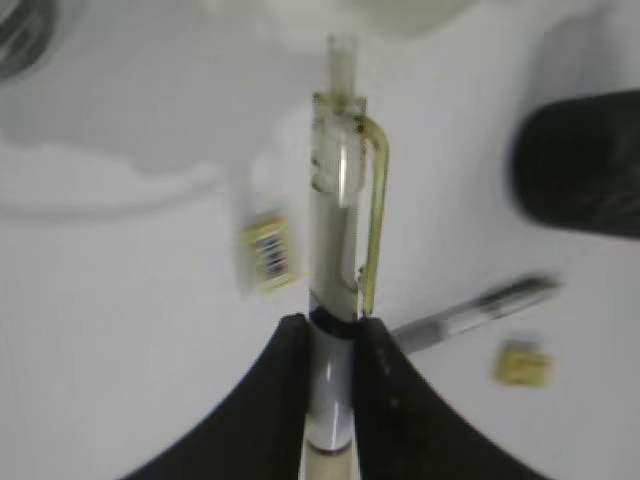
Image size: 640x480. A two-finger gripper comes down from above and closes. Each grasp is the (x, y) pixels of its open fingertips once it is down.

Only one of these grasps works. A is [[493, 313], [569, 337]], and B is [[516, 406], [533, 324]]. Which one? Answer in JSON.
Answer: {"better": "B", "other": "misses"}

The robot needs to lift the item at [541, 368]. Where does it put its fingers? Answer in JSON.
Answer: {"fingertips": [[514, 398], [527, 331]]}

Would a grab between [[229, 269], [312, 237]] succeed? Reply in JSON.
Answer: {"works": true}

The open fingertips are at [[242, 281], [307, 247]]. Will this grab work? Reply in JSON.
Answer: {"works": true}

